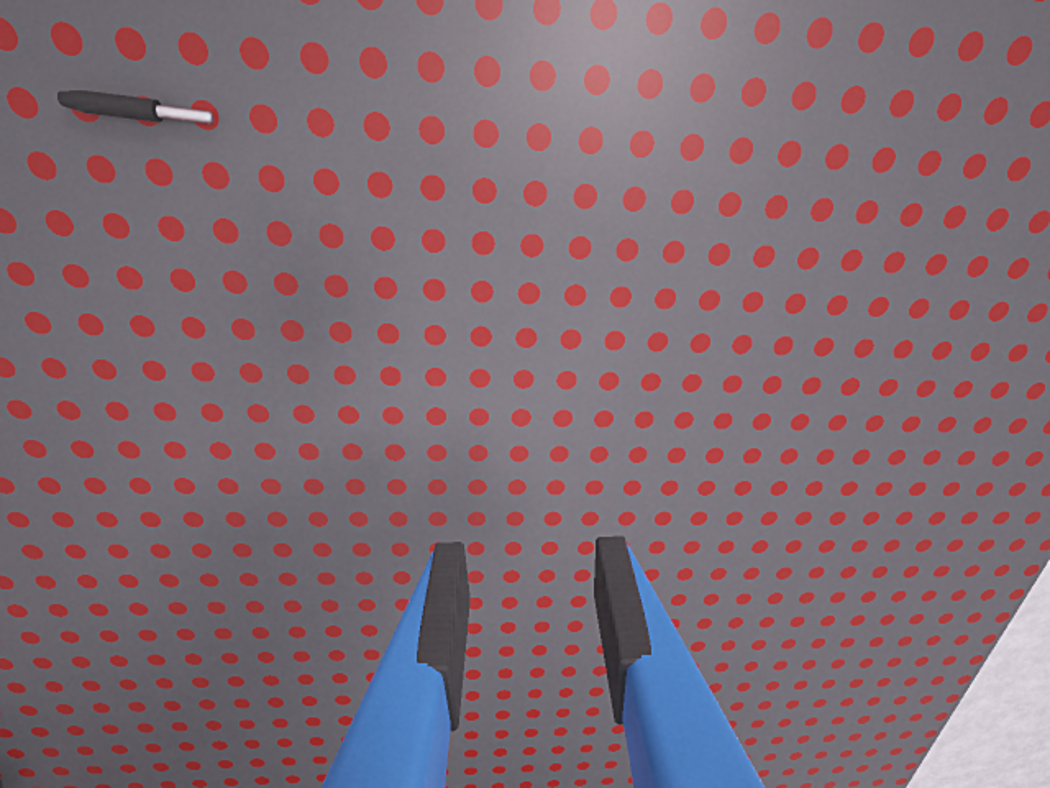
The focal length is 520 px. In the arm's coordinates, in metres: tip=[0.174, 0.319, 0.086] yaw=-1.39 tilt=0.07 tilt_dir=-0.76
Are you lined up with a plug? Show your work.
Plug: at (128, 107)
Spot straight below the gripper: (505, 349)
Error right in the picture ≈ -0.124 m
Error up in the picture ≈ 0.099 m
Picture right, in the arm's axes = (cos(yaw), sin(yaw)) = (cos(-1.39), sin(-1.39)) = (0.180, -0.984)
Picture up, in the arm's axes = (-sin(yaw), cos(yaw)) = (0.984, 0.180)
Move = error right × picture right + error up × picture up = -0.124 × (0.180, -0.984) + 0.099 × (0.984, 0.180) = (0.075, 0.140) m
New position = tip + move = (0.174, 0.319) + (0.075, 0.140) = (0.249, 0.459) m
Length of the move = √(0.075² + 0.140²) = 0.159 m
Lined up (within 0.02 m)? 0.159 ≥ 0.02, so no
